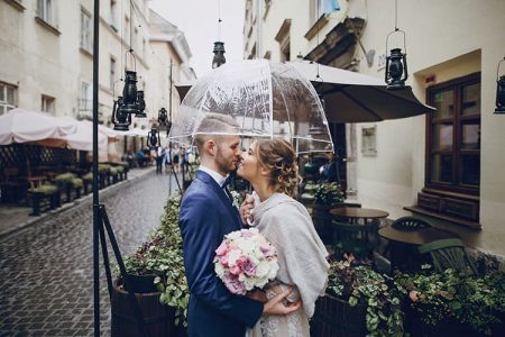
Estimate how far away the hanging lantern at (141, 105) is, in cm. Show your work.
Edges: (141, 90), (141, 117)
Real size ≈ 36.1 cm
Apparent size = 117 - 90 = 27 px
Focal length ≈ 360 px
Distance from the camera = focal length * real size / apparent size = 360 * 36.1 / 27 = 481.3 cm
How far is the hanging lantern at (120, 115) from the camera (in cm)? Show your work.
Edges: (121, 96), (119, 130)
Real size ≈ 33.8 cm
Apparent size = sqrt((121 - 119)^2 + (130 - 96)^2) = 34 px
Distance from the camera = focal length * real size / apparent size = 360 * 33.8 / 34 = 357.9 cm
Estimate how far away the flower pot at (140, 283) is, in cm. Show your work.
Edges: (123, 283), (156, 285)
Real size ≈ 25.9 cm
Apparent size = sqrt((156 - 123)^2 + (285 - 283)^2) = 33 px
Distance from the camera = focal length * real size / apparent size = 360 * 25.9 / 33 = 282.5 cm
